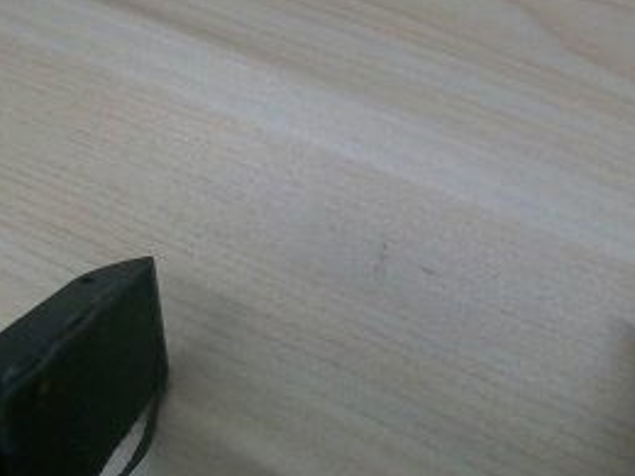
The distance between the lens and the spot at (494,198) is 11.3 centimeters.
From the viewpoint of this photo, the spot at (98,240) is 11.7 centimeters away.
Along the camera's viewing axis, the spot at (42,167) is 12.7 centimeters out.
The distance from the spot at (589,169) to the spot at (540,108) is 2.0 centimeters.
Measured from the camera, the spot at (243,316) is 10.7 centimeters away.
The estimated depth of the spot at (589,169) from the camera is 11.4 centimeters.
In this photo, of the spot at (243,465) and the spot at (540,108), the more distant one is the spot at (540,108).
